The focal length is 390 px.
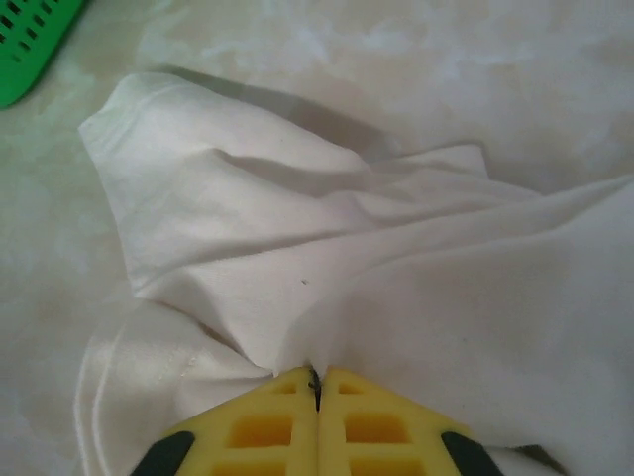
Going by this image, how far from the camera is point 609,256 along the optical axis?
0.120m

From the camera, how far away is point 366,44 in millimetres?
171

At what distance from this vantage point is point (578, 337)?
11.8 centimetres

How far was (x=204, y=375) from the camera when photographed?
0.368 feet

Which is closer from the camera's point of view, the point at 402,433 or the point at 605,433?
the point at 402,433

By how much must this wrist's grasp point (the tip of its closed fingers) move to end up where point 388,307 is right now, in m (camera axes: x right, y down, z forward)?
(0.021, -0.016, 0.024)

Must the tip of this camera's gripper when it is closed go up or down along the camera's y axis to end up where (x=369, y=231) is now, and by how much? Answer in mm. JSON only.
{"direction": "up", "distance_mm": 39}

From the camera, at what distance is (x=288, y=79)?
6.88 inches

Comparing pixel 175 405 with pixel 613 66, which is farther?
pixel 613 66

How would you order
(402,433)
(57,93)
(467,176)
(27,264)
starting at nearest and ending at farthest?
(402,433)
(467,176)
(27,264)
(57,93)

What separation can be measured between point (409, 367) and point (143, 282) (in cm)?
10.1

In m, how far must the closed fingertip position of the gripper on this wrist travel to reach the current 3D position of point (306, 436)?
0.031

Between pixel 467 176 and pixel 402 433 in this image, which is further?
pixel 467 176

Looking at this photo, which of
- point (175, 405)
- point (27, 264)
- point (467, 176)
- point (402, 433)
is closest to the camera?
point (402, 433)

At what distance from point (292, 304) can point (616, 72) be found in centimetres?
14.8

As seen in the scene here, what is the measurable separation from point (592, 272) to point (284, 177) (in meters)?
0.106

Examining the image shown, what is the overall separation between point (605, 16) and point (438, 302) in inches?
5.30

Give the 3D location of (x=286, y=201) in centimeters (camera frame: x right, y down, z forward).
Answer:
(-1.0, -1.3, 12.9)

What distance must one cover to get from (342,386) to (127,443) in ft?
0.215

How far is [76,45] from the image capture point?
208 millimetres

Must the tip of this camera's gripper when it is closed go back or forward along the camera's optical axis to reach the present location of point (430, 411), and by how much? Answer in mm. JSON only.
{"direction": "back", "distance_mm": 23}

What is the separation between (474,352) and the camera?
0.118 metres

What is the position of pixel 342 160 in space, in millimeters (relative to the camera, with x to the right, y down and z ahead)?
(9, -29, 140)

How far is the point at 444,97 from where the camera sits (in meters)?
0.157

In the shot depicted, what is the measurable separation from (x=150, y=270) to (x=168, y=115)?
64 mm

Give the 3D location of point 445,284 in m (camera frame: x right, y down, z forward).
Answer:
(0.039, 0.013, 0.120)

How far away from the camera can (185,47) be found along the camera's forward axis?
192 mm
